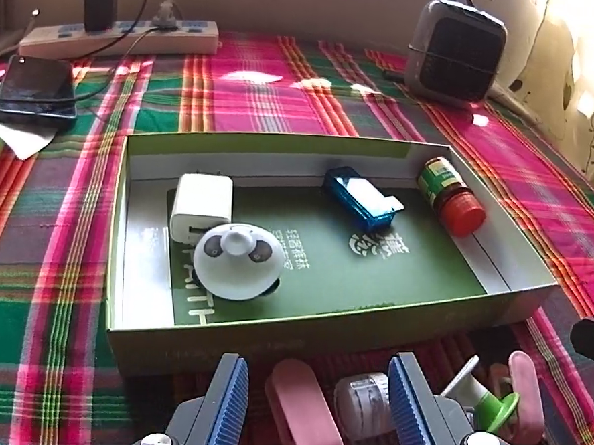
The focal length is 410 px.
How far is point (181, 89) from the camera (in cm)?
35.3
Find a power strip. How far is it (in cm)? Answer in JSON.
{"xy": [195, 37], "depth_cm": 42.8}
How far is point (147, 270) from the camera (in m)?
0.20
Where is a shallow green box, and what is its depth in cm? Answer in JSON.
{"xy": [407, 284], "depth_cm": 24.0}
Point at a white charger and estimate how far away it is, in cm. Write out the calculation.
Position in the image: (202, 206)
Endpoints: (172, 206), (232, 212)
Size in pixels = √((232 − 172)² + (212 − 206)²) = 60 px
Real size ≈ 3.3 cm
Distance = focal length × real size ÷ size in pixels = 410 × 3.3 ÷ 60 = 22.6 cm
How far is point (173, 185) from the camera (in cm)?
25.5
